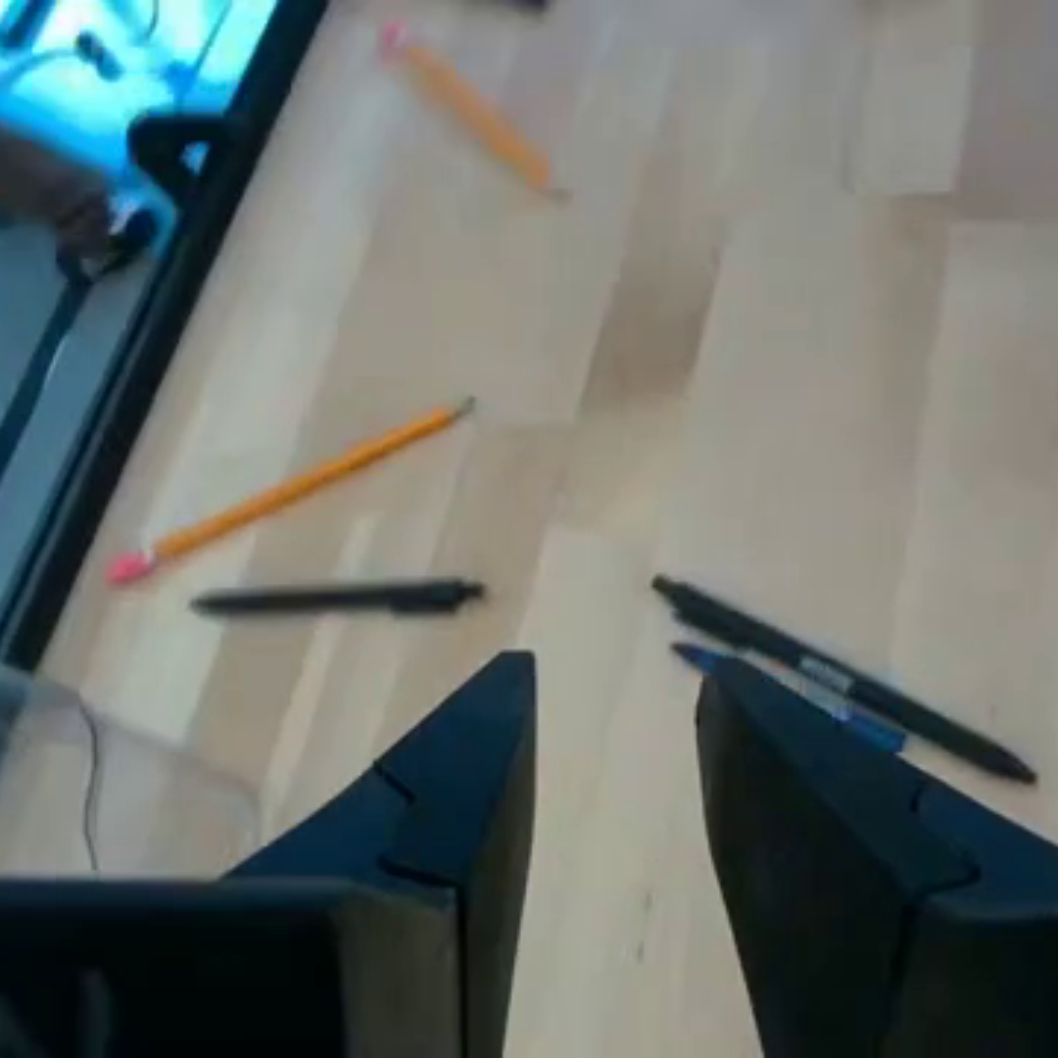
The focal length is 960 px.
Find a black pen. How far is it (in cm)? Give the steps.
Location: (697, 606)
Edges: (653, 587), (1037, 779)
Size in pixels = √((1037 − 653)² + (779 − 587)²) = 429 px
True size ≈ 14.4 cm
Depth = focal length × true size / size in pixels = 960 × 14.4 / 429 = 32.2 cm
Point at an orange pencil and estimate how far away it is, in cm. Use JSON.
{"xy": [130, 568], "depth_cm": 46.0}
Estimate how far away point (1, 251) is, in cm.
215.6
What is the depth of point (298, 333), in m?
0.49
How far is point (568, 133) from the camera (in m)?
0.49
